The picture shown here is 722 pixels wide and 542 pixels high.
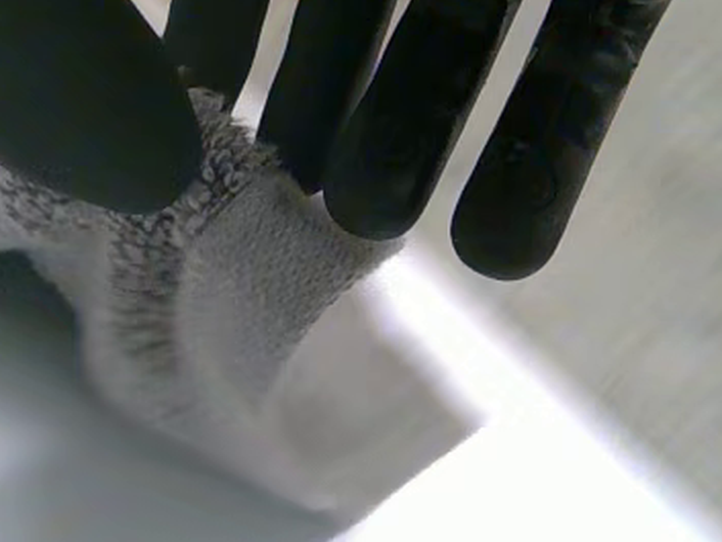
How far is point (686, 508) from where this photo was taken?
580mm

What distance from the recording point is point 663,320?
0.57 m

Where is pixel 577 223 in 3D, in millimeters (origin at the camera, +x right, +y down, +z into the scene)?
(149, -33, 582)

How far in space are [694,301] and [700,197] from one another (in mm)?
69

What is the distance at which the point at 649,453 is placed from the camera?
58.8cm

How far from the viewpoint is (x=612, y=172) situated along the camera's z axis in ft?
1.86

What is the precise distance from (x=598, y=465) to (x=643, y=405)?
76 millimetres

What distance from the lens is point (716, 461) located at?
1.880 ft

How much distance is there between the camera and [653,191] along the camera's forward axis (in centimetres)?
56.0

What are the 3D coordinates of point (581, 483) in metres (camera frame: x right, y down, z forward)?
(0.127, 0.124, 0.490)

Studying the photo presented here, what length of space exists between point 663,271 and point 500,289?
0.11m

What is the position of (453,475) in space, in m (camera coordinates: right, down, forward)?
(0.043, 0.099, 0.401)

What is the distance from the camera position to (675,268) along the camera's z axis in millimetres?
562

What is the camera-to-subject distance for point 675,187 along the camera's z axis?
21.82 inches

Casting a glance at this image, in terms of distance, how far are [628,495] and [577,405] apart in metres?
0.08

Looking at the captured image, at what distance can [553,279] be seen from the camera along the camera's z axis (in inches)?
23.37
